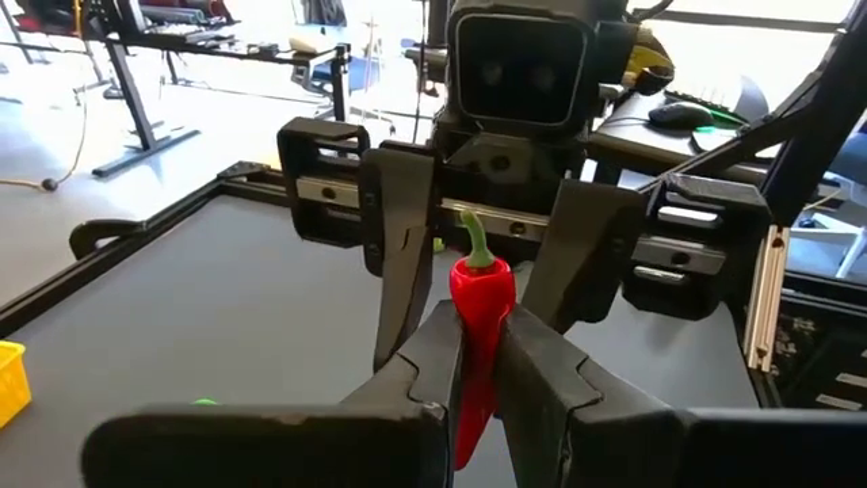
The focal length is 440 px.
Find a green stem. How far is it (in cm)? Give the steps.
Position in the image: (480, 259)
Edge pixels: (475, 214), (481, 267)
Size in the image = sqrt((481 - 475)^2 + (267 - 214)^2) = 53 px
Physical size: about 1.2 cm
Distance = focal length * physical size / size in the image = 440 * 1.2 / 53 = 10.0 cm
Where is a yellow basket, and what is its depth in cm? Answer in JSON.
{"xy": [14, 377], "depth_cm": 35.0}
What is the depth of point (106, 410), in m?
0.374
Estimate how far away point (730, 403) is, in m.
0.408
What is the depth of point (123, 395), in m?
0.386
